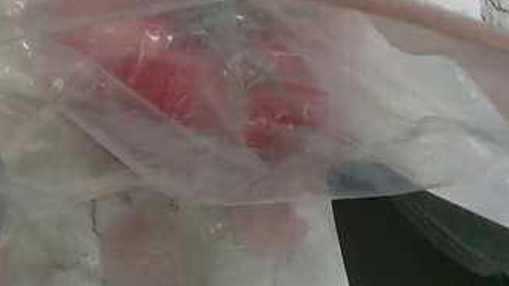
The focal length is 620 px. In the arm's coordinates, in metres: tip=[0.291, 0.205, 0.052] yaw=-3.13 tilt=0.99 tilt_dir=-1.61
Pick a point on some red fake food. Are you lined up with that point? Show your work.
Red fake food: at (223, 69)
Going straight down, the gripper lands at: (160, 159)
Gap right in the image ≈ 0.018 m
Gap up in the image ≈ 0.026 m
Image right, in the arm's axes = (cos(yaw), sin(yaw)) = (cos(-3.13), sin(-3.13)) = (-1.000, -0.012)
Image up, in the arm's axes = (-sin(yaw), cos(yaw)) = (0.012, -1.000)
Move = gap right × image right + gap up × image up = 0.018 × (-1.000, -0.012) + 0.026 × (0.012, -1.000) = (-0.018, -0.026) m
Goal = tip + move = (0.291, 0.205) + (-0.018, -0.026) = (0.273, 0.179) m
Length of the move = √((-0.018)² + (-0.026)²) = 0.032 m
Lined up (within 0.02 m)? 0.032 ≥ 0.02, so no
